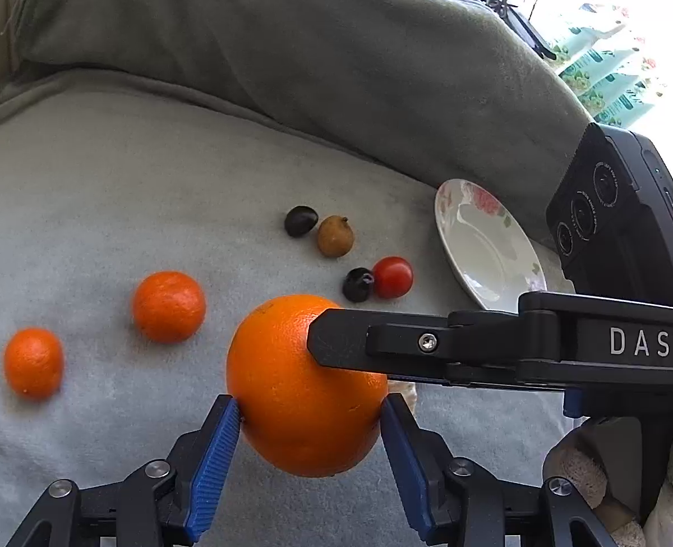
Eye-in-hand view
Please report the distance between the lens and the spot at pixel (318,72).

9.9 inches.

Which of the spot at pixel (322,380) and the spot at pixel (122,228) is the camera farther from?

The spot at pixel (122,228).

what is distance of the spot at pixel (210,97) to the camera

10.7 inches.

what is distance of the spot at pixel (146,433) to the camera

5.6 inches.

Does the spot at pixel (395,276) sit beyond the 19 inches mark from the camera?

No.

